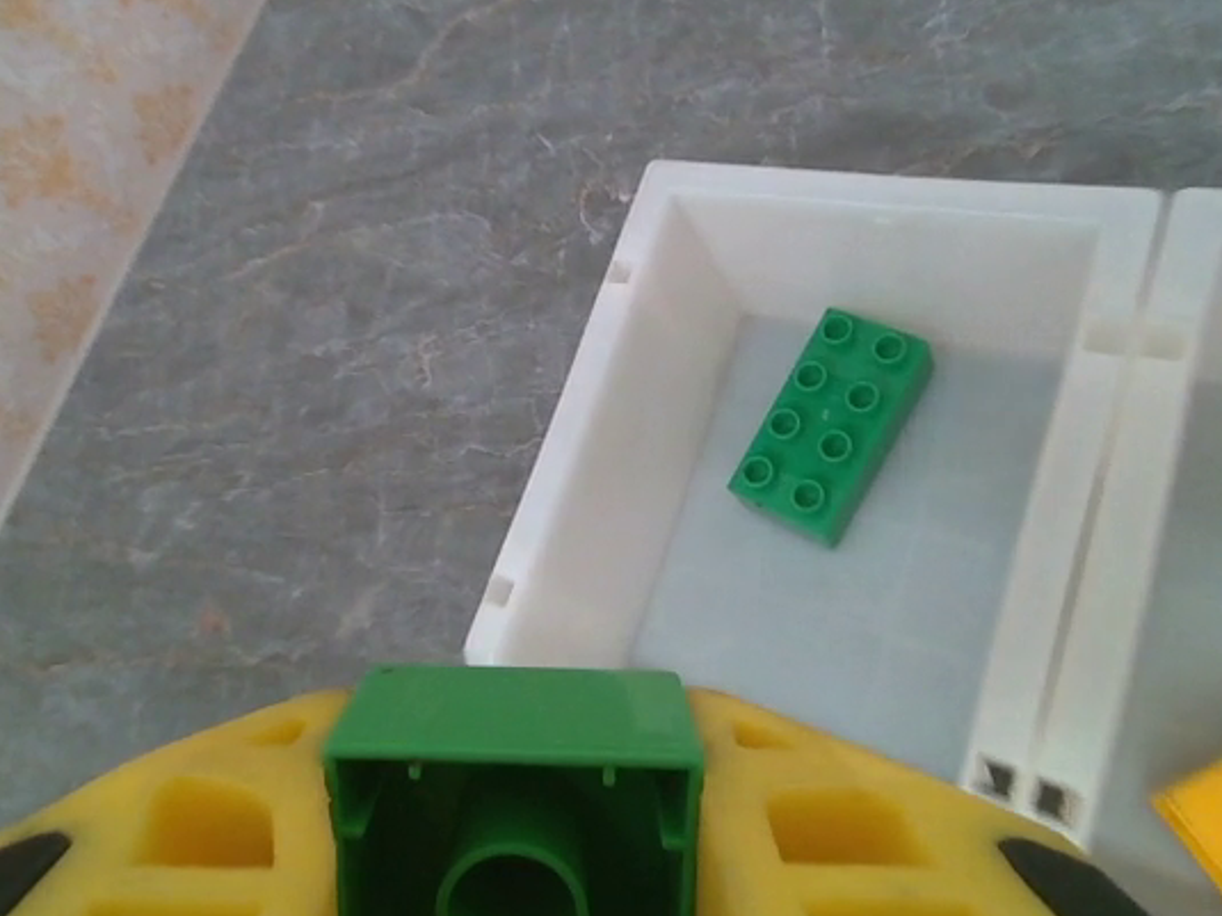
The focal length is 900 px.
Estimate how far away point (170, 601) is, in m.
0.383
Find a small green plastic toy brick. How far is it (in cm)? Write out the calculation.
Position in the image: (512, 823)
Edges: (332, 812), (697, 812)
Apparent size = 697 - 332 = 365 px
Actual size ≈ 2.7 cm
Distance from the camera = focal length × actual size / apparent size = 900 × 2.7 / 365 = 6.7 cm
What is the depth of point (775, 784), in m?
0.071
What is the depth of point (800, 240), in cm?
23.8
